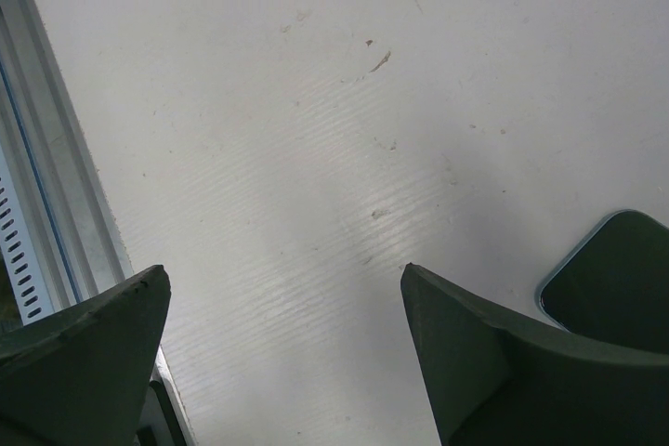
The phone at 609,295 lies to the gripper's right.
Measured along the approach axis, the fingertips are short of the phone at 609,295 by 2.6 cm.
